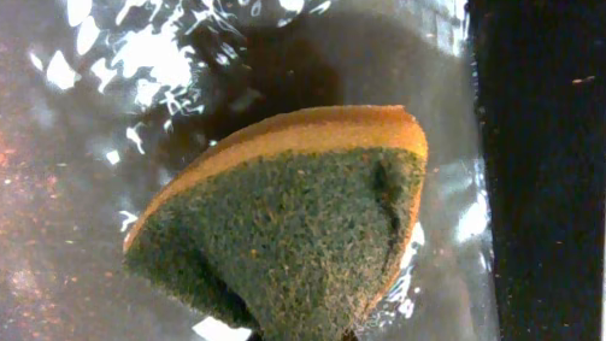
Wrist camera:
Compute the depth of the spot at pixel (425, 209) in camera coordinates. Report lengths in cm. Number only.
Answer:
12.3
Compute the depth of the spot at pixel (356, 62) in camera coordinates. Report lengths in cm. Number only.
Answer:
10.1
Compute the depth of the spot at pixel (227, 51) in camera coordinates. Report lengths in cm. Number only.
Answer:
9.6
